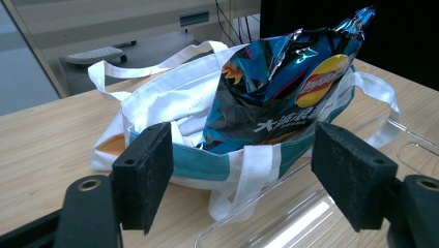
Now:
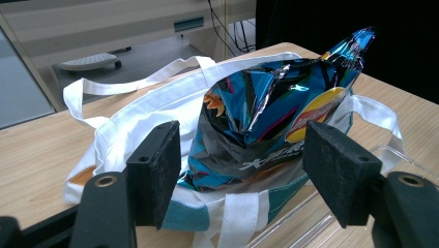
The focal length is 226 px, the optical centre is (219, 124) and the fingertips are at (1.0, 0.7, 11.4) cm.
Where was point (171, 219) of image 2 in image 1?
[196, 168]
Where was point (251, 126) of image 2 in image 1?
[268, 84]
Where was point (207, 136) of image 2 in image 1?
[225, 104]
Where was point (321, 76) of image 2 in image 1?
[328, 44]
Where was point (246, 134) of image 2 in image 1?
[263, 93]
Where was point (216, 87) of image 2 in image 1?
[235, 57]
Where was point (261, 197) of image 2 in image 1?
[274, 149]
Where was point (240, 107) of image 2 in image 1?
[259, 69]
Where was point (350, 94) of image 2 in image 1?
[352, 70]
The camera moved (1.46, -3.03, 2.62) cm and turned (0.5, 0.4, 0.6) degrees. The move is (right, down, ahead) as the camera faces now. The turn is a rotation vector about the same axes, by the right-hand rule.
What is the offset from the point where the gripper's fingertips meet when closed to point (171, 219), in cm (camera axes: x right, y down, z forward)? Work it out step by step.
In image 1: (196, 168)
Lens distortion: small
Without the rotation = (196, 168) rotated by (-0.5, -0.4, -0.6) degrees = (195, 170)
Parallax in y = 170 − 219 = -49 px
Pixels from centre = 170 − 124 = 46 px
Depth = (focal length × move down − pixels from centre × move ahead) / parallax = (226 × (-3.03) − 46 × 2.62) / (-49) = (-684.78 − 120.52) / (-49) = -805.3 / (-49) = 16.4 cm
Right of the camera = (x − centre x) × depth / focal length = (171 − 219) × 16.4 / 226 = -3.5 cm
Down from the camera = (y − centre y) × depth / focal length = (219 − 124) × 16.4 / 226 = 6.9 cm
Offset = (right, down, depth) − fingertips = (-3.5, 6.9, 16.4) − (1.0, 0.7, 11.4) = (-4.5, 6.2, 5.0) cm
If I closed now, would that point be between the fingertips? no
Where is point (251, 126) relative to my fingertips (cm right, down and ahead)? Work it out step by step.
In image 1: (268, 84)
Lens distortion: small
Without the rotation = (268, 84) rotated by (-0.5, -0.4, -0.6) degrees = (266, 86)
Parallax in y = 86 − 126 = -40 px
Pixels from centre = 86 − 124 = -38 px
Depth = (focal length × move down − pixels from centre × move ahead) / parallax = (226 × (-3.03) − (-38) × 2.62) / (-40) = (-684.78 − (-99.56)) / (-40) = -585.22 / (-40) = 14.6 cm
Right of the camera = (x − centre x) × depth / focal length = (251 − 219) × 14.6 / 226 = 2.1 cm
Down from the camera = (y − centre y) × depth / focal length = (126 − 124) × 14.6 / 226 = 0.1 cm
Offset = (right, down, depth) − fingertips = (2.1, 0.1, 14.6) − (1.0, 0.7, 11.4) = (1.1, -0.6, 3.2) cm
If I closed now, would that point be between the fingertips? no
